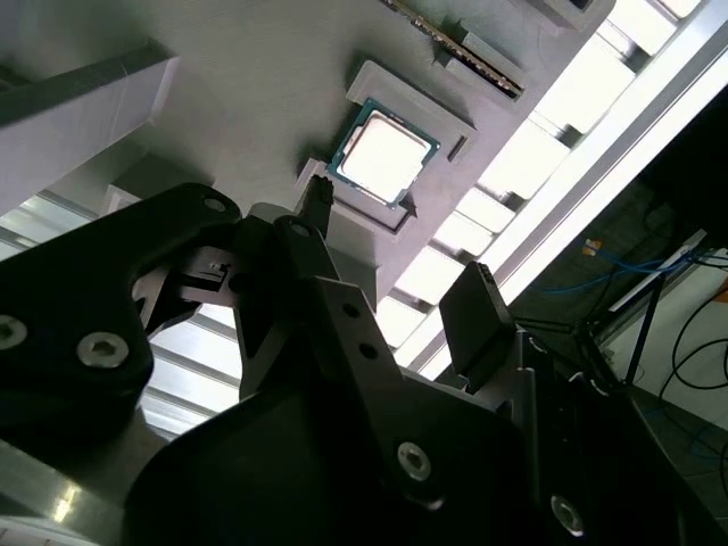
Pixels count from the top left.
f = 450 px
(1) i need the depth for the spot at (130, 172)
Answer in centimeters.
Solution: 19.4cm
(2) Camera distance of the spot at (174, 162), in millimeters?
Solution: 213mm
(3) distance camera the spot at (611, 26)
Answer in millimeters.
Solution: 186mm
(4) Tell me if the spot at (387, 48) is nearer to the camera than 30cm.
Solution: Yep
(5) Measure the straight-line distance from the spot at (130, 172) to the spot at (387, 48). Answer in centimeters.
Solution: 12.2cm
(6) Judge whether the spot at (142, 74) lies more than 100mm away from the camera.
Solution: Yep
